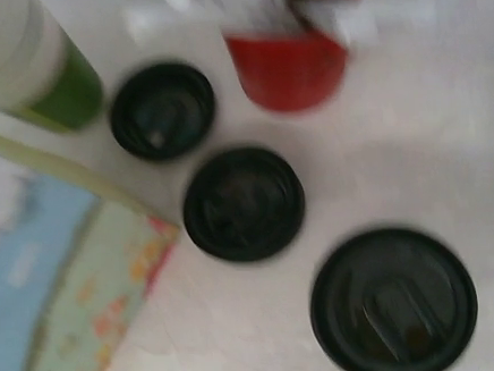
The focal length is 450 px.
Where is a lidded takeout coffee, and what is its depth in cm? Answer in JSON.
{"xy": [393, 305], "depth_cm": 23.1}
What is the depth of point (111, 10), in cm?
40.5
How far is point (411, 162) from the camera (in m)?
0.355
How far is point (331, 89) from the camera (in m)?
0.347
